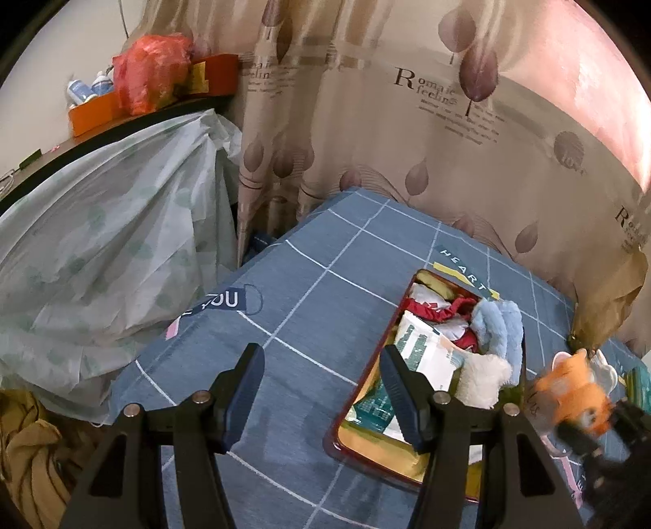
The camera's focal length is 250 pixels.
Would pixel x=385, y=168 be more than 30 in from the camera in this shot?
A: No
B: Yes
A

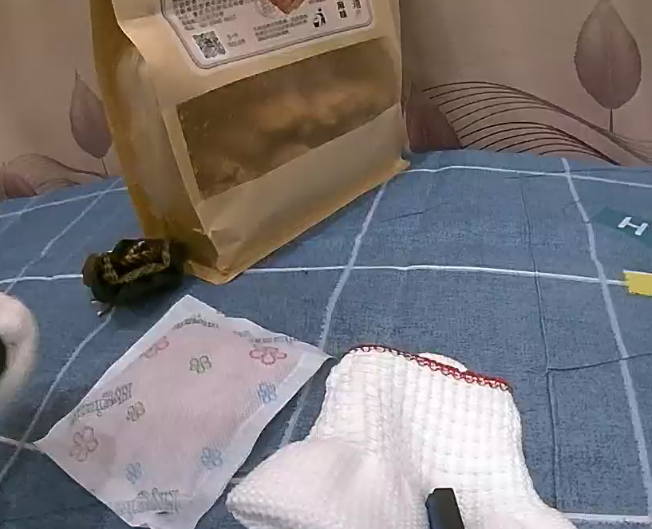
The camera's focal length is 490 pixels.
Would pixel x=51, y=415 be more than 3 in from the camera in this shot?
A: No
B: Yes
B

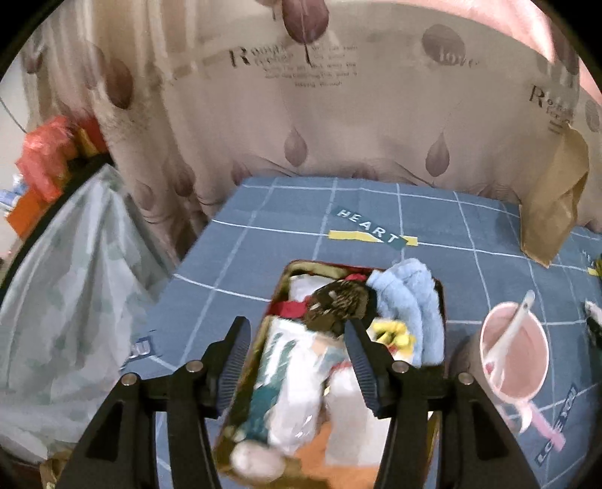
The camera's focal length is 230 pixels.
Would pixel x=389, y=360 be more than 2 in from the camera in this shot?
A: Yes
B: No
A

